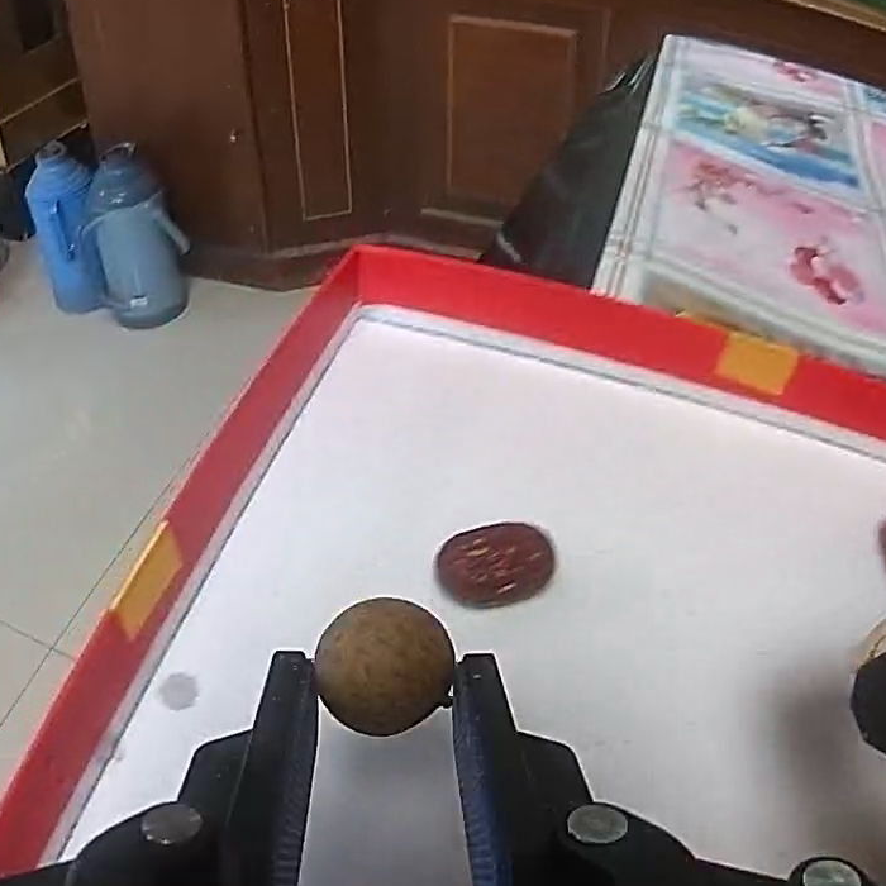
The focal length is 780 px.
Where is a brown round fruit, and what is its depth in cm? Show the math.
Location: (381, 658)
Endpoints: (346, 609), (421, 720)
Apparent span = √((421 − 346)² + (720 − 609)²) = 134 px
Physical span ≈ 2.0 cm
Distance from the camera = focal length × physical span ÷ apparent span = 780 × 2.0 ÷ 134 = 11.6 cm
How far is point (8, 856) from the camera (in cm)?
12.8
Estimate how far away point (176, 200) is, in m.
1.535
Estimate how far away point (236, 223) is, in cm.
152.2
